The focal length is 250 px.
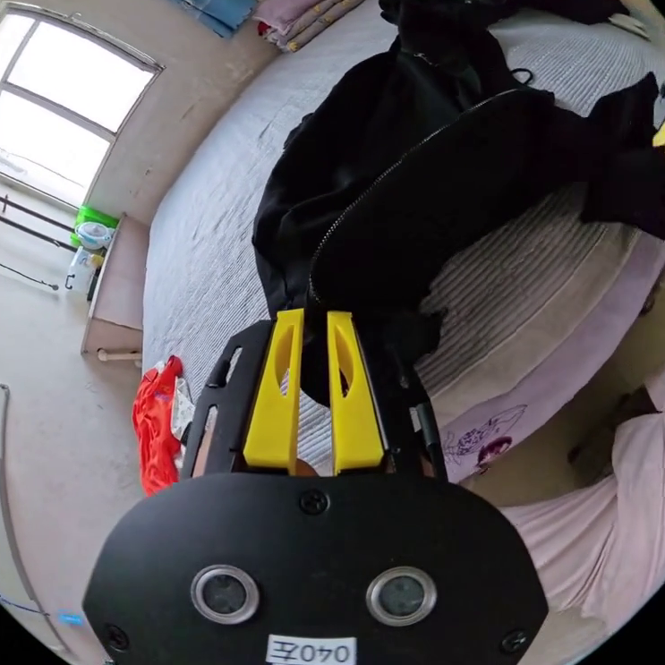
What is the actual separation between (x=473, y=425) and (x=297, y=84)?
3.974 ft

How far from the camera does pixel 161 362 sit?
742 mm

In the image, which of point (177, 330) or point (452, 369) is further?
point (177, 330)

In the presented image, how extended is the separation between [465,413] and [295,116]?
0.899 metres

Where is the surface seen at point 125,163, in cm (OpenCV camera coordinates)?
(-160.6, -126.4, 124.0)

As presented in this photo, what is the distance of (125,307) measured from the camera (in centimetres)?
116.2

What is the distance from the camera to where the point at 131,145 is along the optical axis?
1159mm

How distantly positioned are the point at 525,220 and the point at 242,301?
52.9cm

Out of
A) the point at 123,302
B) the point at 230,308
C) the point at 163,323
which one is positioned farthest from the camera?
the point at 123,302

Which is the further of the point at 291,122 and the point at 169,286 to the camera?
the point at 169,286

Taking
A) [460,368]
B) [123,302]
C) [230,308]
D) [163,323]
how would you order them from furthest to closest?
[123,302] → [163,323] → [230,308] → [460,368]

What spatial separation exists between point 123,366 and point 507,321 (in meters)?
1.812

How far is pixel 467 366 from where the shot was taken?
0.817ft

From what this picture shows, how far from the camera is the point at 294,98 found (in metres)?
0.662

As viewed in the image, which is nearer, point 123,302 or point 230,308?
point 230,308

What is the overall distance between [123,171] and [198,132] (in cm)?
69.0

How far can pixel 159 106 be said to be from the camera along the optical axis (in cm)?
104.5

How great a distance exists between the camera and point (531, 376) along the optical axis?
0.216 meters

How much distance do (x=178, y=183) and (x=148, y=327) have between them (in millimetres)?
1150

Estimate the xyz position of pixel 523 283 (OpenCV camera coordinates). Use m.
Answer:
(0.207, -0.047, 0.224)

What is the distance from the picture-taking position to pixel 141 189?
57.37 inches

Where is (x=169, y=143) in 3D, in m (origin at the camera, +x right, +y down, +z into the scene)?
(-1.229, -1.391, 1.296)

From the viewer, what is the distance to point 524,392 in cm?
21.9
